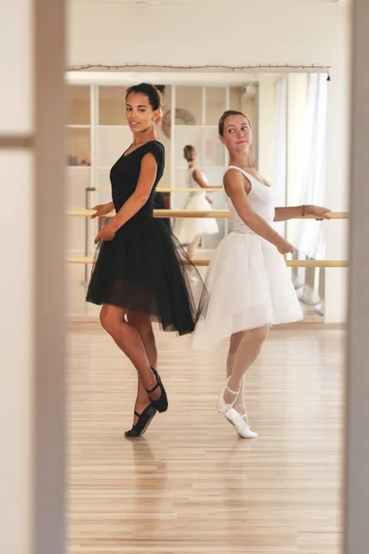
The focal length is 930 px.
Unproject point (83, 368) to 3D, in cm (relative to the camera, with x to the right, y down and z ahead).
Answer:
(-61, 55, 559)

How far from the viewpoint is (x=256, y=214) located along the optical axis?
386 centimetres

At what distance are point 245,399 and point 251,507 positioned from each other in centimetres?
170

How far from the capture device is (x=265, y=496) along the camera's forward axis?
3138 mm

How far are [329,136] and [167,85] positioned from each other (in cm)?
428

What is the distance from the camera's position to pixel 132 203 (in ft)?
12.3

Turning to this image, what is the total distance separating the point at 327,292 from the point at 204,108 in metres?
4.31

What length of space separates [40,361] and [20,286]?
0.14 meters

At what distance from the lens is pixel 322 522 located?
290 centimetres

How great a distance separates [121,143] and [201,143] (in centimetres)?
103

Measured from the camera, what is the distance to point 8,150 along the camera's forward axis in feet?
5.51

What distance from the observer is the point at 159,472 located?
3404mm

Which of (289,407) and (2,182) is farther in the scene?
(289,407)

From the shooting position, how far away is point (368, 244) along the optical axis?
179 cm

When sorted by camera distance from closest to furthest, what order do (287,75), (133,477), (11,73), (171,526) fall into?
1. (11,73)
2. (171,526)
3. (133,477)
4. (287,75)

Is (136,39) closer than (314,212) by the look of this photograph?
No

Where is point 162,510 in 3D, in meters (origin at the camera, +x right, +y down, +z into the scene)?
(-0.07, 0.75, 2.98)

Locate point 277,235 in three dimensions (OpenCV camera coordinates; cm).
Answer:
(38, -17, 379)

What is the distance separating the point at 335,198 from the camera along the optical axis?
7.08 m

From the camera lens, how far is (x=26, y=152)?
5.53 ft

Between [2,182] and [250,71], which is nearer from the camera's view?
[2,182]

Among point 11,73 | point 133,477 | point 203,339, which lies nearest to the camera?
point 11,73

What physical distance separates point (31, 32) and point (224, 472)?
7.01ft
